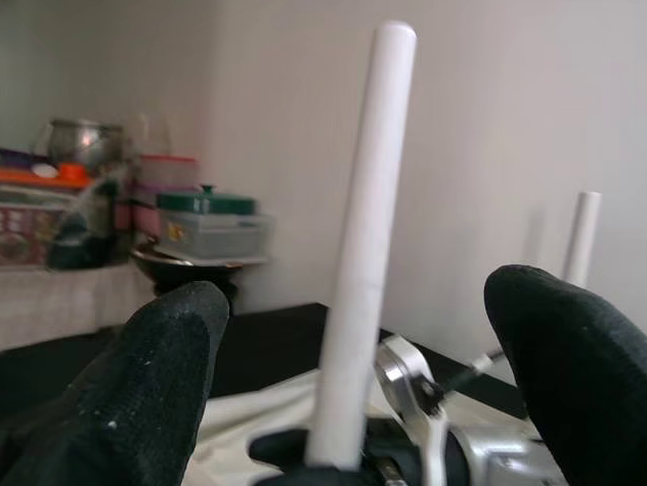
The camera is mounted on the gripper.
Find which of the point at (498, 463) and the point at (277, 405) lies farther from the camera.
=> point at (277, 405)
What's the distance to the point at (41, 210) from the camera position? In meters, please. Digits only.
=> 1.075
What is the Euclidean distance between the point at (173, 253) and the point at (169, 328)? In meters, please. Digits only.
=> 1.084
